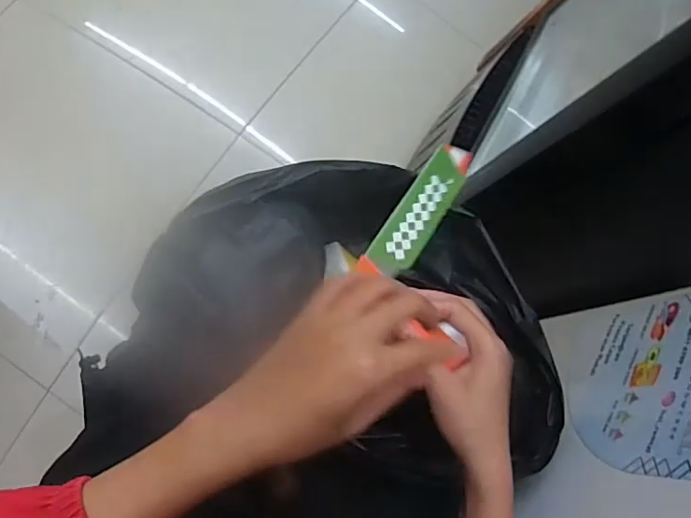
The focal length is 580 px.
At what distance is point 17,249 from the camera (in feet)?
2.970

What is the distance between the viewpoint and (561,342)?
0.719m

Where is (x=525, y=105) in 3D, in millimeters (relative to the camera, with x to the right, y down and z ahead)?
(258, -220, 773)

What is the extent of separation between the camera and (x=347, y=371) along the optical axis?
0.285 meters

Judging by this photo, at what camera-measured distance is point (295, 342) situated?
30.3 centimetres

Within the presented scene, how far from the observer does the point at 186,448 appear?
284 mm

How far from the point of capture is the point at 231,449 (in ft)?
0.922

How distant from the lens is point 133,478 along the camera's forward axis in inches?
11.02

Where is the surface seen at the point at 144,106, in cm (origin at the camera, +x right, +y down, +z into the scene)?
(-36.6, -29.4, 101.1)

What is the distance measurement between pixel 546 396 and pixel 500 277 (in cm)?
13.4

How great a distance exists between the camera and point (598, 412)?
1.787 feet

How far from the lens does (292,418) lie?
283 millimetres

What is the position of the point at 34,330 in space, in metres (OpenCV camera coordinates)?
(-0.531, 0.115, 0.884)

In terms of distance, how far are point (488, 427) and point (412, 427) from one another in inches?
4.97
